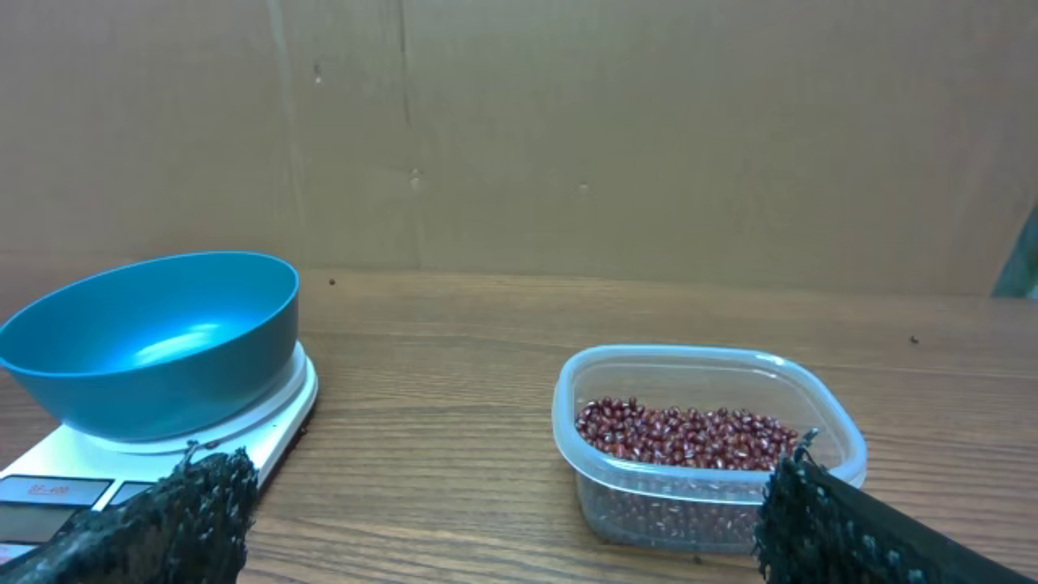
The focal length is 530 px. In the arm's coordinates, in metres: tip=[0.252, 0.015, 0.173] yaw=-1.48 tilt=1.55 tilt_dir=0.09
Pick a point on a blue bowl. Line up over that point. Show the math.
Blue bowl: pixel (153, 313)
Going straight down, the gripper lands: below the image
Gap right in the image ≈ -0.276 m
Gap up in the image ≈ 0.278 m
Image right, in the arm's axes = (cos(yaw), sin(yaw)) = (cos(-1.48), sin(-1.48)) = (0.091, -0.996)
Image up, in the arm's axes = (-sin(yaw), cos(yaw)) = (0.996, 0.091)
Move = gap right × image right + gap up × image up = -0.276 × (0.091, -0.996) + 0.278 × (0.996, 0.091) = (0.252, 0.300) m
New position = tip + move = (0.252, 0.015) + (0.252, 0.300) = (0.504, 0.315) m
Distance to move = √(0.252² + 0.300²) = 0.392 m
Lined up before moving (within 0.02 m)? 0.392 ≥ 0.02, so no
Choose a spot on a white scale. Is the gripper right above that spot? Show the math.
White scale: pixel (81, 472)
Going straight down, the gripper lands: below the image
Gap right in the image ≈ -0.257 m
Gap up in the image ≈ 0.161 m
Image right, in the arm's axes = (cos(yaw), sin(yaw)) = (cos(-1.48), sin(-1.48)) = (0.091, -0.996)
Image up, in the arm's axes = (-sin(yaw), cos(yaw)) = (0.996, 0.091)
Move = gap right × image right + gap up × image up = -0.257 × (0.091, -0.996) + 0.161 × (0.996, 0.091) = (0.137, 0.271) m
New position = tip + move = (0.252, 0.015) + (0.137, 0.271) = (0.389, 0.286) m
Distance to move = √(0.137² + 0.271²) = 0.304 m
Lined up (within 0.02 m)? 0.304 ≥ 0.02, so no
